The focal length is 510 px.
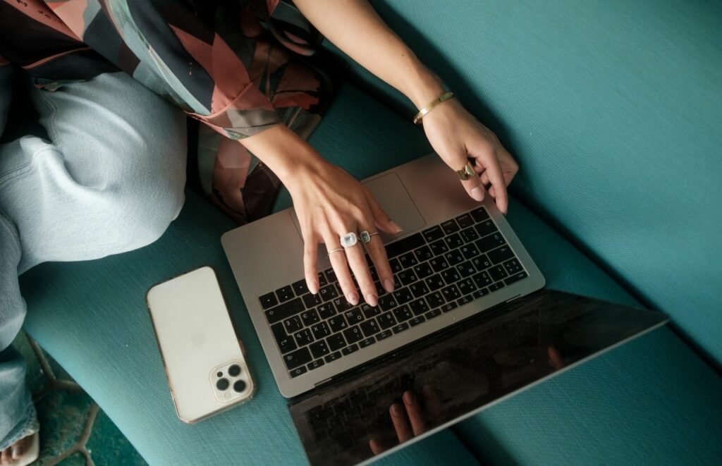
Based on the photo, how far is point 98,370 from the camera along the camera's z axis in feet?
2.46

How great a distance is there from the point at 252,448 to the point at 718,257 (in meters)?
0.66

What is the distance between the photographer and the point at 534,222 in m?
0.85

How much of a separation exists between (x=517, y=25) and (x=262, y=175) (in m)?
0.44

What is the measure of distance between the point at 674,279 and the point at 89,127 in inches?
34.1

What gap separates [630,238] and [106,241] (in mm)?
764

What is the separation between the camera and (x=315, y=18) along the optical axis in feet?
2.60

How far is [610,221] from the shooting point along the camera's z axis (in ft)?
2.47

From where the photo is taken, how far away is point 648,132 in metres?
0.61

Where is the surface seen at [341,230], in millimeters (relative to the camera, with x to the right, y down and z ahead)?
(-27, -3, 719)

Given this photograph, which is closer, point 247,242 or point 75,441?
point 247,242

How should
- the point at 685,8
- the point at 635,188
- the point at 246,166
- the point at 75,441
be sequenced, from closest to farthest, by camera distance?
the point at 685,8, the point at 635,188, the point at 246,166, the point at 75,441

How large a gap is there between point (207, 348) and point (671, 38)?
27.1 inches

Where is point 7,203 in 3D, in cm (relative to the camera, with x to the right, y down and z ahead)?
(-50, -4, 72)

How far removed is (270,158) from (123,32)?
0.25 metres

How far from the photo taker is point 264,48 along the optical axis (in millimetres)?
855

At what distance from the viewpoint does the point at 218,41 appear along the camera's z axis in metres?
0.71

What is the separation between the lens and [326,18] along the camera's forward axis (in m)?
0.78

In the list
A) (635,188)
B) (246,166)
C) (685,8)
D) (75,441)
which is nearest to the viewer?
(685,8)

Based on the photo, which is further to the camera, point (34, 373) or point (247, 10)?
point (34, 373)

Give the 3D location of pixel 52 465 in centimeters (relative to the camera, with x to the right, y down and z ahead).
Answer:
(-67, 50, 111)

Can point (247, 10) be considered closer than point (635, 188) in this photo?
No

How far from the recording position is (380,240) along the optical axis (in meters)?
0.73
